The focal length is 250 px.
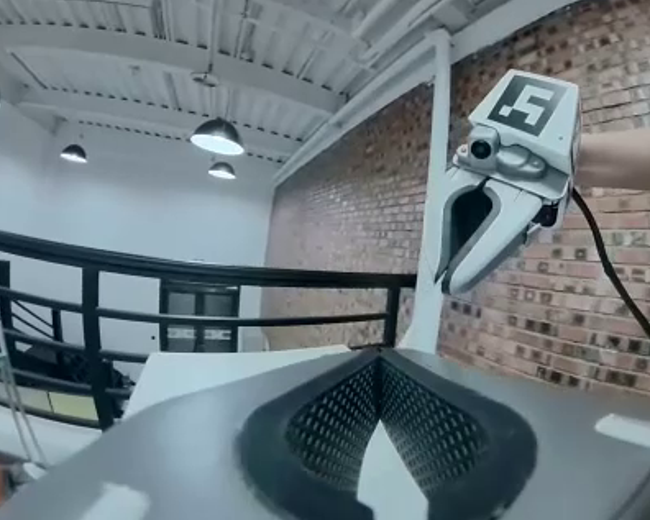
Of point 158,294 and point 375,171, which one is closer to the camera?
point 375,171

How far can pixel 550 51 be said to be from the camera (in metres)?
0.596

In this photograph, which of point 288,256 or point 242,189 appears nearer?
point 288,256

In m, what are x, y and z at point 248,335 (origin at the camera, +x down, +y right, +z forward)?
(1.915, -1.954, 6.317)

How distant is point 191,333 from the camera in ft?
20.629

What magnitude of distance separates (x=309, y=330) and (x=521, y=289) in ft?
8.108

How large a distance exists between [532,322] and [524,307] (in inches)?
2.79

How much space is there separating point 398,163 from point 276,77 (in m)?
1.917

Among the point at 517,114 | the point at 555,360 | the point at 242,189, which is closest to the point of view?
the point at 517,114

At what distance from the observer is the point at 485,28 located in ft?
2.987

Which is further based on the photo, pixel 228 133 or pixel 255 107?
pixel 255 107

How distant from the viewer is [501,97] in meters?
0.137

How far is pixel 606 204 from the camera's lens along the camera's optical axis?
508mm

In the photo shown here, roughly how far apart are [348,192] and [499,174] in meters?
2.317

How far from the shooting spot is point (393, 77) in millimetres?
1617

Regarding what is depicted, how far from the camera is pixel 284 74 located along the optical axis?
2.449 metres

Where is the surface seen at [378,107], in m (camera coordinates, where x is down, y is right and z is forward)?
(-1.406, 0.448, 1.982)

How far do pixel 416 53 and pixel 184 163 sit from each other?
5.196 metres

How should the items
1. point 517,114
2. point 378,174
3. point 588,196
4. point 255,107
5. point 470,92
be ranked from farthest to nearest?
point 255,107 → point 378,174 → point 470,92 → point 588,196 → point 517,114

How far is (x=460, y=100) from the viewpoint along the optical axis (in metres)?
1.138

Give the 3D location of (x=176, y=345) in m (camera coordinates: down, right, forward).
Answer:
(2.222, -3.857, 6.107)

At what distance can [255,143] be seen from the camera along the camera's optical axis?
14.185 ft

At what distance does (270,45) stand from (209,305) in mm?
5931
